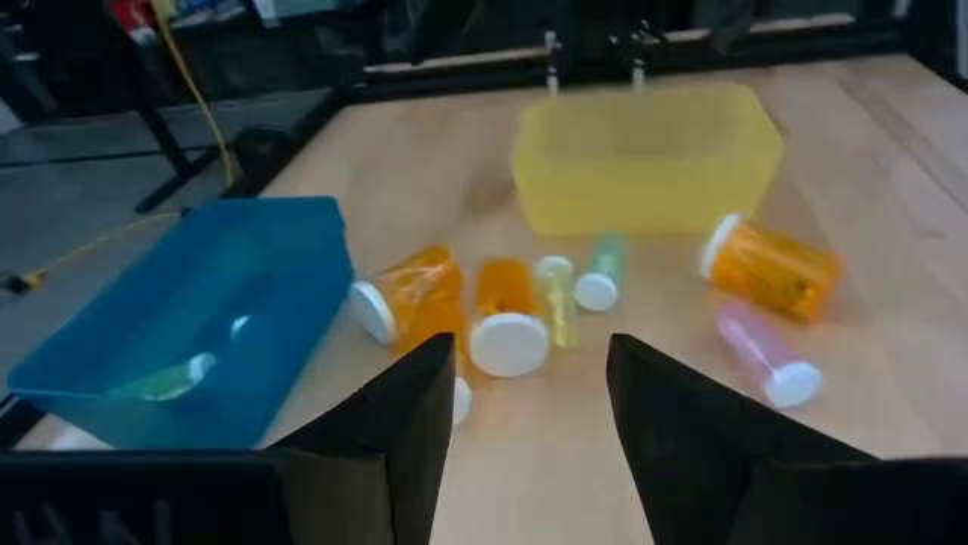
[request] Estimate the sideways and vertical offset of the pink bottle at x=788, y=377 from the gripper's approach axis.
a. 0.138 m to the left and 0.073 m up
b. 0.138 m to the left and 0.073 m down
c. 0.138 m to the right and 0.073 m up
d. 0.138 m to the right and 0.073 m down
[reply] d.
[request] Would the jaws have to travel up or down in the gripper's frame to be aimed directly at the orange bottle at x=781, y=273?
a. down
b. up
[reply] a.
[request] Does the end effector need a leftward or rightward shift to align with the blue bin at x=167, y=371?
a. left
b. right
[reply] a.
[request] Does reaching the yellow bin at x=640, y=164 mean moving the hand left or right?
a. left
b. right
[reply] b.
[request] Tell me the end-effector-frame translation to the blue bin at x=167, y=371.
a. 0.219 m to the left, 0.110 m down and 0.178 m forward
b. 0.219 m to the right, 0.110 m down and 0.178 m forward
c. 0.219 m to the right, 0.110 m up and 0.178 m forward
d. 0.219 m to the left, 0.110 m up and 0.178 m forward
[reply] a.
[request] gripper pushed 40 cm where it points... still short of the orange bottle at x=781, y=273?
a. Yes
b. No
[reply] b.
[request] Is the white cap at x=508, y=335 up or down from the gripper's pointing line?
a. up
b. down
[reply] b.
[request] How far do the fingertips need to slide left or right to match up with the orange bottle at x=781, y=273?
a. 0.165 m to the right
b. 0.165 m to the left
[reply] a.
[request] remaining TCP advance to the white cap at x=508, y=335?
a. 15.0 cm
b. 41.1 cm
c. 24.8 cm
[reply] a.
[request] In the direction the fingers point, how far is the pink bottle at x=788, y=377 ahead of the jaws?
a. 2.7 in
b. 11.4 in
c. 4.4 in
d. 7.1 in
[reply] c.
